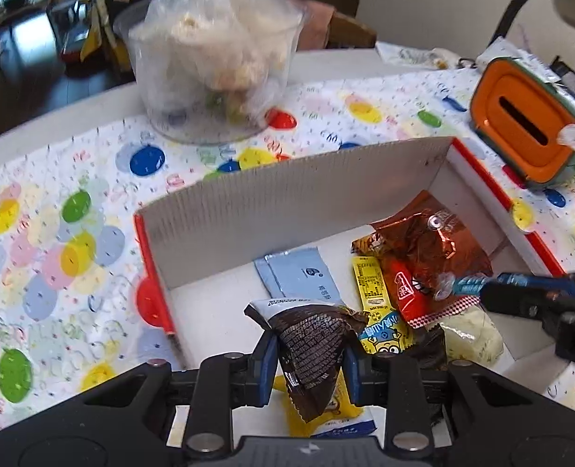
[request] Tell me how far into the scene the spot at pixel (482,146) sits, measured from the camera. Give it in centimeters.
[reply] Somewhere near 47.8 cm.
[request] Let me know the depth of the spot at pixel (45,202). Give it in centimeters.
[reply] Depth: 34.1 cm.
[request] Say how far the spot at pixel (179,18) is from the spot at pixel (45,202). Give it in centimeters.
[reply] Roughly 25.2 cm in a straight line.
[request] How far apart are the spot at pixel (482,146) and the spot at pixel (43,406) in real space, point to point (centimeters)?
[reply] Straight line: 64.1 cm.
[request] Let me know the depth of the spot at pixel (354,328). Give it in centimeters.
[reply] Maybe 14.7 cm.
